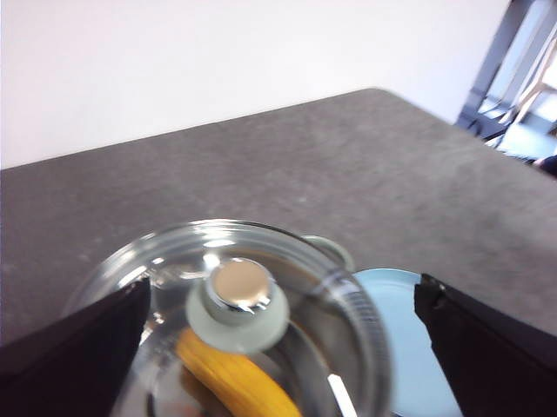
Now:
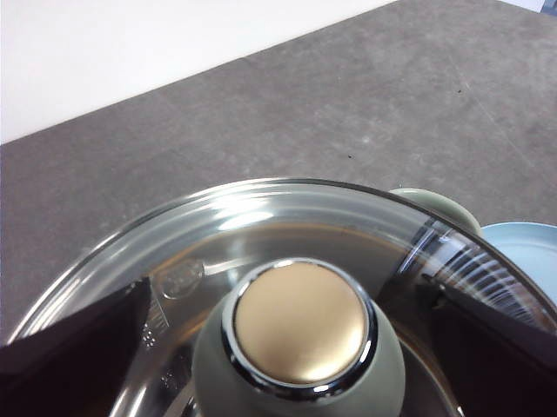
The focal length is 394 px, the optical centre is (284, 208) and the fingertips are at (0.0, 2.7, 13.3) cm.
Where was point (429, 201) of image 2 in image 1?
[324, 244]
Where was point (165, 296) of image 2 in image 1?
[157, 287]
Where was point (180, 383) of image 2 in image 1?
[167, 333]
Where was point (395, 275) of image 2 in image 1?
[307, 291]
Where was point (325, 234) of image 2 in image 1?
[266, 259]
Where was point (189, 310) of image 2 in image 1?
[169, 301]
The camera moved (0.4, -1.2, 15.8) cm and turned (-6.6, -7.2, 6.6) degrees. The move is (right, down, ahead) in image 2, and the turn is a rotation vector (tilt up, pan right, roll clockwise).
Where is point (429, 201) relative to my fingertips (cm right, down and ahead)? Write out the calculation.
Same point in image 1: (324, 244)
Lens distortion: small
With the camera's turn undone = (324, 244) rotated by (6.6, 7.2, -6.6) degrees = (376, 191)
Shift in x = 376 - 429 = -53 px
Pixels from centre = 376 - 284 = 92 px
Depth = (focal length * move right - pixels from centre * move ahead) / shift = (394 * 0.4 - 92 * 15.8) / (-53) = (157.6 - 1453.6) / (-53) = -1296 / (-53) = 24.5 cm
Right of the camera = (x - centre x) * depth / focal length = (429 - 284) * 24.5 / 394 = 9.0 cm
Down from the camera = (y - centre y) * depth / focal length = (201 - 208) * 24.5 / 394 = -0.4 cm
Offset = (right, down, depth) - fingertips = (9.0, -0.4, 24.5) - (0.0, 2.7, 13.3) = (9.0, -3.1, 11.2) cm
Between the fingers? no
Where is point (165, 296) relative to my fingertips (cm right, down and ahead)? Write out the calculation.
Same point in image 1: (157, 287)
Lens distortion: small
With the camera's turn undone = (157, 287) rotated by (6.6, 7.2, -6.6) degrees = (218, 250)
Shift in x = 218 - 165 = 53 px
Pixels from centre = 218 - 284 = -66 px
Depth = (focal length * move right - pixels from centre * move ahead) / shift = (394 * 0.4 - (-66) * 15.8) / 53 = (157.6 - (-1042.8)) / 53 = 1200.4 / 53 = 22.6 cm
Right of the camera = (x - centre x) * depth / focal length = (165 - 284) * 22.6 / 394 = -6.8 cm
Down from the camera = (y - centre y) * depth / focal length = (296 - 208) * 22.6 / 394 = 5.0 cm
Offset = (right, down, depth) - fingertips = (-6.8, 5.0, 22.6) - (0.0, 2.7, 13.3) = (-6.8, 2.3, 9.3) cm
Between the fingers? no
